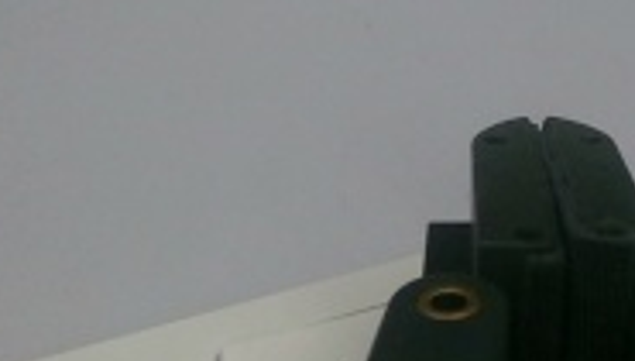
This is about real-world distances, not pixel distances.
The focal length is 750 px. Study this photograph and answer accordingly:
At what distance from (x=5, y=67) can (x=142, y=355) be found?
0.12 meters

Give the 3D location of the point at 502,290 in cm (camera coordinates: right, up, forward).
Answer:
(1.9, -1.1, 7.6)

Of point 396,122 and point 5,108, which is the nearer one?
point 396,122

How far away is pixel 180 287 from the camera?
0.17 m

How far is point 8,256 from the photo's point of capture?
0.18 metres

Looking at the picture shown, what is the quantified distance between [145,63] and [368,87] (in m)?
0.06

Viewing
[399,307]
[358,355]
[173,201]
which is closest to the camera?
[399,307]

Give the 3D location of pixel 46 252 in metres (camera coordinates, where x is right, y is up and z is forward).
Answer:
(-0.058, -0.015, 0.178)

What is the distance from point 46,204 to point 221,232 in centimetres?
4.3

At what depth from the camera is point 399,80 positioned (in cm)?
19.7

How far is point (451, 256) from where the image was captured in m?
0.09

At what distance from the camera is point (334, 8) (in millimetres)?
220

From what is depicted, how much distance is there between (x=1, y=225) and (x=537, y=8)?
0.487 ft

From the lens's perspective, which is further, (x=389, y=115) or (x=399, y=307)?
(x=389, y=115)

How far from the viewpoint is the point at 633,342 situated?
73mm

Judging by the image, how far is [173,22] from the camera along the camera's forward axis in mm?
226

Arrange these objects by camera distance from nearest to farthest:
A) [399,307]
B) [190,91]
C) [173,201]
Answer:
[399,307], [173,201], [190,91]

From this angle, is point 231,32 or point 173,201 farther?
point 231,32

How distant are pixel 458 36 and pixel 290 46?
1.86 inches

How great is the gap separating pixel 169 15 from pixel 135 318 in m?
0.10

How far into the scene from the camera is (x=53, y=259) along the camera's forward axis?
0.577ft

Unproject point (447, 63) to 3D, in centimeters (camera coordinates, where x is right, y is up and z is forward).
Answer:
(3.6, 3.2, 19.8)

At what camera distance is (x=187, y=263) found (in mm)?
170
